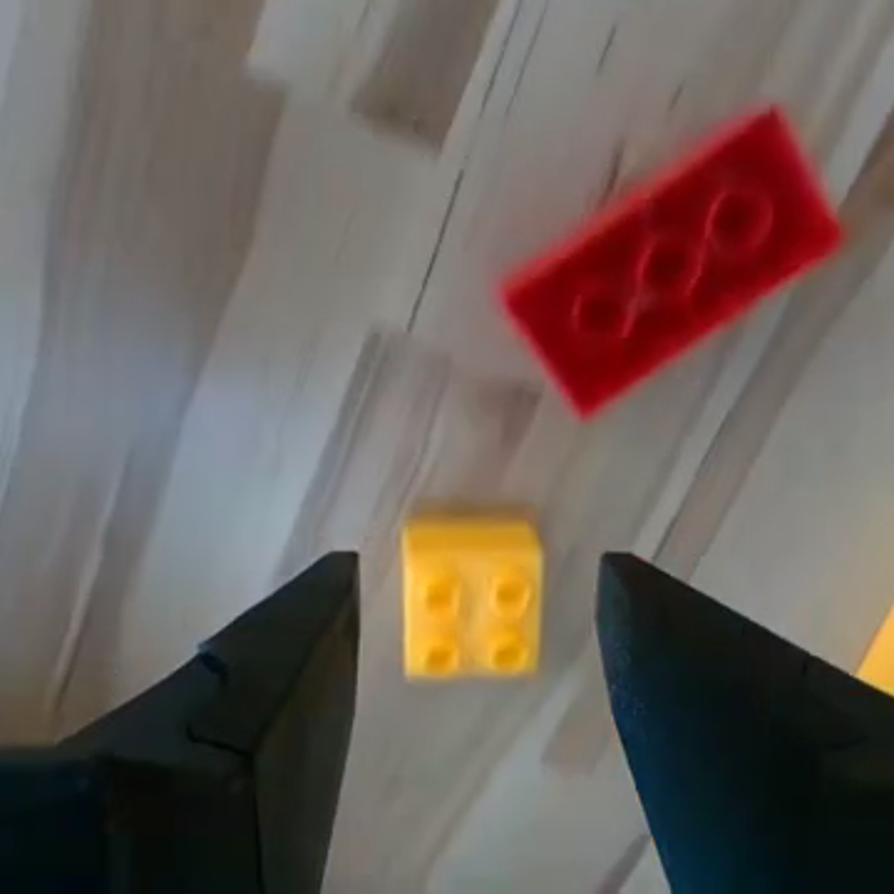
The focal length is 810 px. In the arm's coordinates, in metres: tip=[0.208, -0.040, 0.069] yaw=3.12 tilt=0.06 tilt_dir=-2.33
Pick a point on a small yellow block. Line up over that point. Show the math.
Small yellow block: pixel (473, 597)
Spot straight below the gripper: (446, 424)
Offset right in the image ~ 0.005 m
Offset up in the image ~ -0.036 m
Image right, in the arm's axes = (cos(yaw), sin(yaw)) = (cos(3.12), sin(3.12)) = (-1.000, 0.022)
Image up, in the arm's axes = (-sin(yaw), cos(yaw)) = (-0.022, -1.000)
Move = offset right * image right + offset up * image up = 0.005 * (-1.000, 0.022) + (-0.036) * (-0.022, -1.000) = (-0.004, 0.036) m
New position = tip + move = (0.208, -0.040) + (-0.004, 0.036) = (0.204, -0.004) m
Length of the move = sqrt((-0.004)**2 + 0.036**2) = 0.036 m
Lined up before moving (within 0.02 m)? 0.036 >= 0.02, so no
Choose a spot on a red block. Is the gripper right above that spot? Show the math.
Red block: pixel (674, 257)
Spot straight below the gripper: (446, 424)
Offset right in the image ~ 0.045 m
Offset up in the image ~ 0.040 m
Image right, in the arm's axes = (cos(yaw), sin(yaw)) = (cos(3.12), sin(3.12)) = (-1.000, 0.022)
Image up, in the arm's axes = (-sin(yaw), cos(yaw)) = (-0.022, -1.000)
Move = offset right * image right + offset up * image up = 0.045 * (-1.000, 0.022) + 0.040 * (-0.022, -1.000) = (-0.046, -0.039) m
New position = tip + move = (0.208, -0.040) + (-0.046, -0.039) = (0.162, -0.079) m
Length of the move = sqrt((-0.046)**2 + (-0.039)**2) = 0.060 m
Lined up (within 0.02 m)? 0.060 >= 0.02, so no
